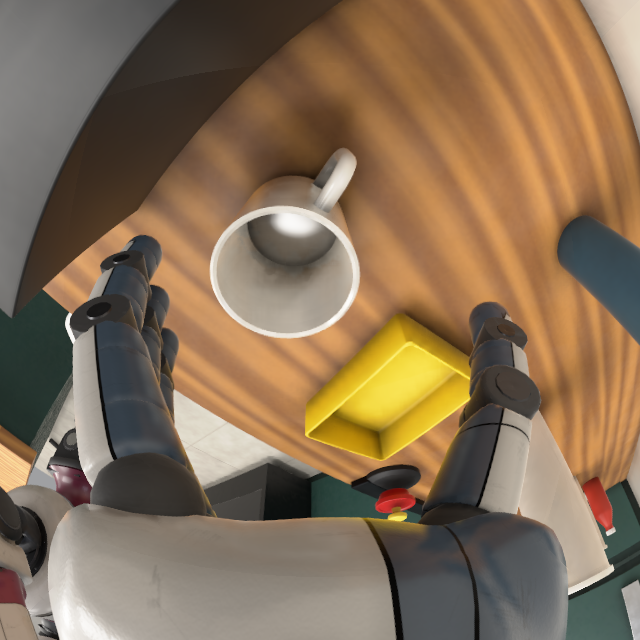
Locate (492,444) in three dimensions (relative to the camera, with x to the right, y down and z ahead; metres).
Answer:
(0.042, 0.031, 0.069)

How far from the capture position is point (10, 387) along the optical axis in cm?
85.6

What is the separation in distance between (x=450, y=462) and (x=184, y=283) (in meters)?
0.296

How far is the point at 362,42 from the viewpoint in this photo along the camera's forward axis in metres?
0.182

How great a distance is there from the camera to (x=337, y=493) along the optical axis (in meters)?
2.067

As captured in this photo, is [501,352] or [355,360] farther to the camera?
[355,360]

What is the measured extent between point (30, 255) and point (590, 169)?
44.0cm

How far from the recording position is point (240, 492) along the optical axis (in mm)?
2089

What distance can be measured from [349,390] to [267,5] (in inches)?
12.80

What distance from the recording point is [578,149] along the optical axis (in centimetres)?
21.7

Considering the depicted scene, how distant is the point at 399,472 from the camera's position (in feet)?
1.696

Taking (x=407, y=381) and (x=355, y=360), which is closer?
(x=355, y=360)

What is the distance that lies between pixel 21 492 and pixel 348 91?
0.690 metres

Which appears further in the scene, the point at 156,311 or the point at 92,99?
the point at 156,311

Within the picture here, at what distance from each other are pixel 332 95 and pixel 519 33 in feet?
0.586

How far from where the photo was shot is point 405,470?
1.695 feet

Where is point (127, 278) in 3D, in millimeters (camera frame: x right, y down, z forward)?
(-57, -12, 86)

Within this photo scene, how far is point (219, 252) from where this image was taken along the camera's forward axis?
180 millimetres

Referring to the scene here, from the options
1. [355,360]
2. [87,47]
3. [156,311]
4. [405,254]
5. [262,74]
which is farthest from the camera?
[355,360]

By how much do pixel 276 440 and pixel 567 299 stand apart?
0.447 m

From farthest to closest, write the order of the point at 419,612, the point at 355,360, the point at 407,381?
the point at 407,381 → the point at 355,360 → the point at 419,612

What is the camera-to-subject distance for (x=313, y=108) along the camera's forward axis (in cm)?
21.5

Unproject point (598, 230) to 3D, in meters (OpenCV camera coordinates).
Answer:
(0.269, -0.086, 0.227)
